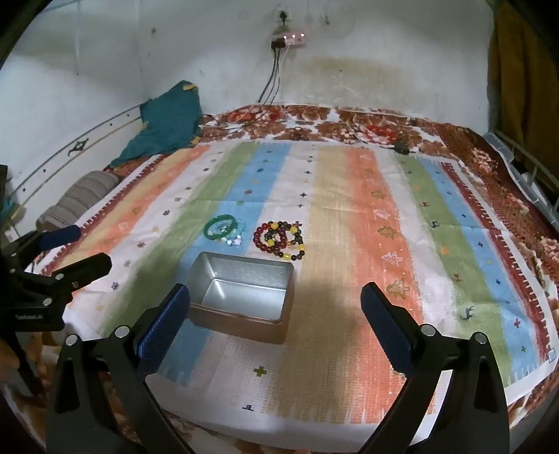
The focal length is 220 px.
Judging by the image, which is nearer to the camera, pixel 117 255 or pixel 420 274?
pixel 420 274

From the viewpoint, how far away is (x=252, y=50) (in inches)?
31.38

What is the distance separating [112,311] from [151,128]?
94.6cm

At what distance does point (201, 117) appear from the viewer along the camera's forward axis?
1035 millimetres

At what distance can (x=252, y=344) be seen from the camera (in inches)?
10.00

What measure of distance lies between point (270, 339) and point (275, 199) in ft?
1.089

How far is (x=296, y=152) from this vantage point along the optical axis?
2.319 ft

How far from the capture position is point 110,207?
55.5cm

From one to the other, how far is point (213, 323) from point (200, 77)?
124.3 centimetres

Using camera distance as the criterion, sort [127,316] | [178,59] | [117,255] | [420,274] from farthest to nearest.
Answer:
[178,59] → [117,255] → [420,274] → [127,316]

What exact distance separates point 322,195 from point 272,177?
16.1cm

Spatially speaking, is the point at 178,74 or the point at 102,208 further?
the point at 178,74

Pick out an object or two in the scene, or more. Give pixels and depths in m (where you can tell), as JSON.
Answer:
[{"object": "bed", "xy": [489, 153]}, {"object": "tin", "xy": [240, 297], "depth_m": 0.315}]

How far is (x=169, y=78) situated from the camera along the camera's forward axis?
94.8cm

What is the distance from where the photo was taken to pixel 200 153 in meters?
0.774

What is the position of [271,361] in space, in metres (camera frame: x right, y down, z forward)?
(-0.010, 0.168, 0.234)

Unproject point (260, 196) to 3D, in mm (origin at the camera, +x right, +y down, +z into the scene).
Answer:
(-45, -77, 519)

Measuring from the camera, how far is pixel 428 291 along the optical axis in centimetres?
28.8
